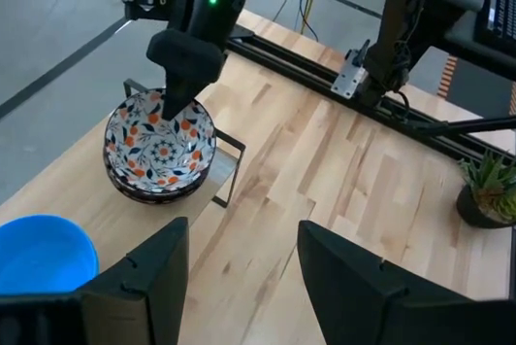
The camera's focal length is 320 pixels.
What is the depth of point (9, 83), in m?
1.95
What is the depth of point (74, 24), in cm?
240.3
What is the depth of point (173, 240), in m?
0.09
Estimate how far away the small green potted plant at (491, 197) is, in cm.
76.9
